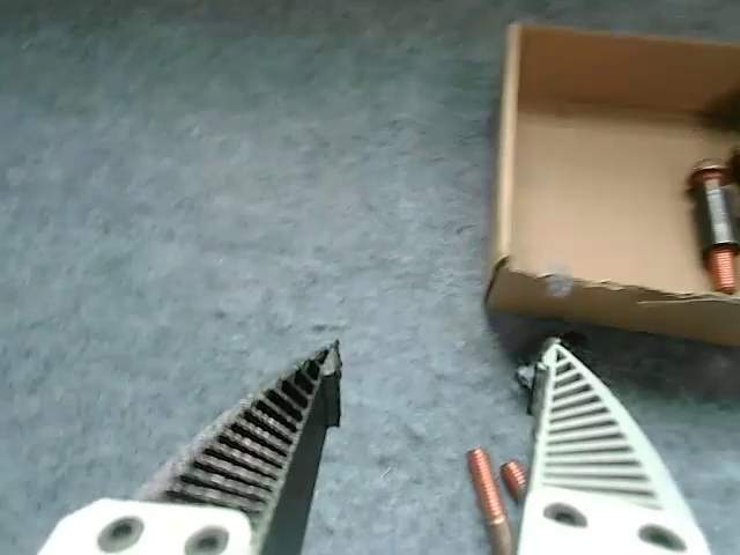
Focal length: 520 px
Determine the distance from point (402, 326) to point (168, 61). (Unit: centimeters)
25.3 centimeters or so.
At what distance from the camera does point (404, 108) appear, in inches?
I'd say 13.0 inches.
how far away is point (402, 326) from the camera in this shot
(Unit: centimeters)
Somewhere near 26.1 centimeters.
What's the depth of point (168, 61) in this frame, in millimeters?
I'd estimate 361 millimeters.
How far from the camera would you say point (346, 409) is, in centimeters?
It's about 24.3 centimeters away.
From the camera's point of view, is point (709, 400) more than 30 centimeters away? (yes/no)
No
